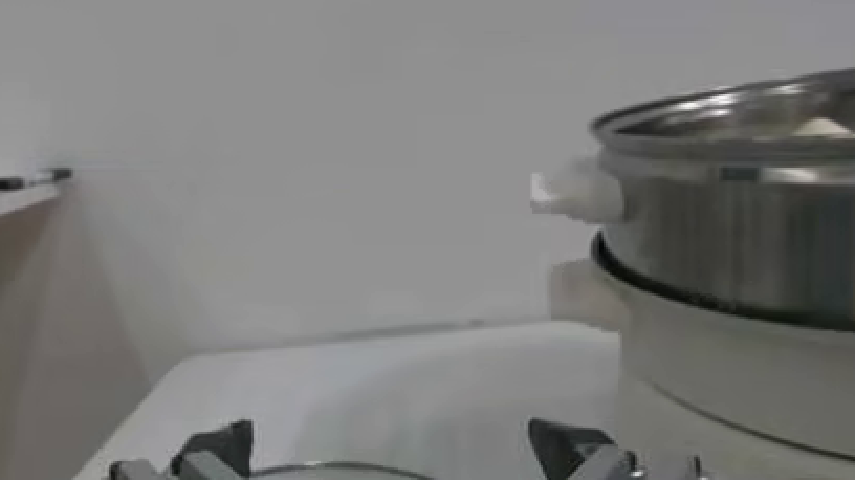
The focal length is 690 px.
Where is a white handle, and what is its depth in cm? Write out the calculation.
Pixel: (581, 193)
Edges: (531, 190), (621, 190)
Span in the image = 621 − 531 = 90 px
Actual span ≈ 4.7 cm
Distance = focal length × actual span ÷ span in the image = 690 × 4.7 ÷ 90 = 36.0 cm
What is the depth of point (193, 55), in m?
0.662
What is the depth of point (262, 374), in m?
0.663
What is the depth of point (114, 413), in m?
0.779
